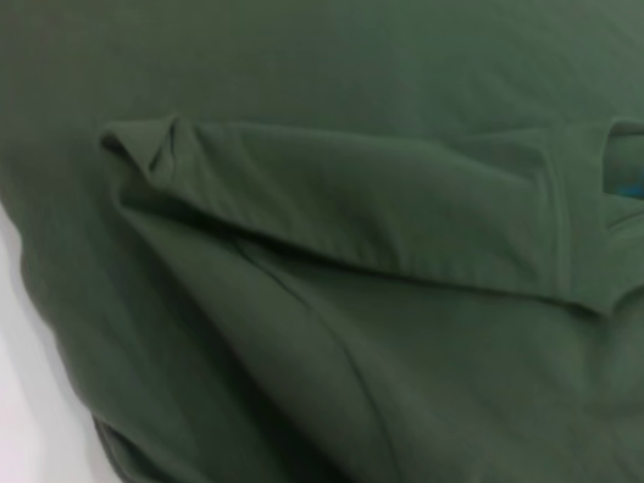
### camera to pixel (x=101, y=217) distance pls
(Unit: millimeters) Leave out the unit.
252

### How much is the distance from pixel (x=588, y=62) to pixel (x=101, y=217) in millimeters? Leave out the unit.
295

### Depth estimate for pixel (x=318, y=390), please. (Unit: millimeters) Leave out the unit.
235

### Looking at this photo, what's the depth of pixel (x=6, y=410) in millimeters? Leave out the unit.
207

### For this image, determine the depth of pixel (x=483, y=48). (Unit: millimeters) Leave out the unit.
395

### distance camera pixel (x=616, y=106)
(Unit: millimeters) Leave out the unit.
405

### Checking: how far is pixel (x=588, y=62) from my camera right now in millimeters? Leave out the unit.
421

